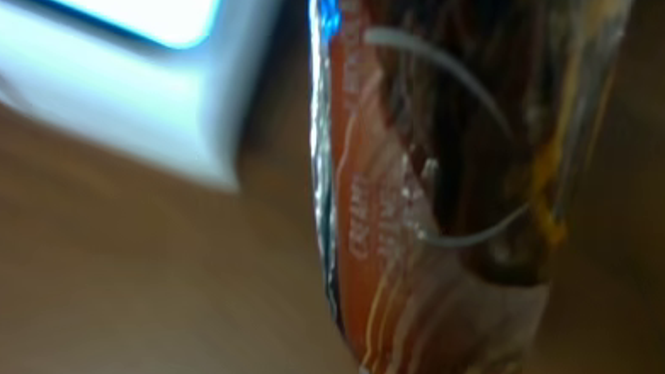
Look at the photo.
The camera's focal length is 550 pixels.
- Depth check: is the spot at pixel (16, 337) in front of the point at (90, 12) from the camera's point of view? Write 1 for yes and 0 for no.
= 0
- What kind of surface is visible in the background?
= It is a blurry, plain brown surface that looks like a tabletop.
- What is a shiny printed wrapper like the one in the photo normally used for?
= It is normally used to package a product and keep it fresh and protected, often a food item.
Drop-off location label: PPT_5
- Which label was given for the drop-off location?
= PPT_5
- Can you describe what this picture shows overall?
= A shiny, reddish-brown wrapper with dark artwork and pale lettering is close to the camera. Behind it is a brown surface, with a white object that has a bright, bluish-white area at the upper left. Most of the picture is blurry.
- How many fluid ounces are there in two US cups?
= Two US cups hold 16 US fluid ounces.
- what is distance of the spot at pixel (87, 50) to the camera
Measure in millimeters. Digits only.
= 138
- Range to the spot at pixel (267, 342)? Measure in millimeters. Digits only.
= 199
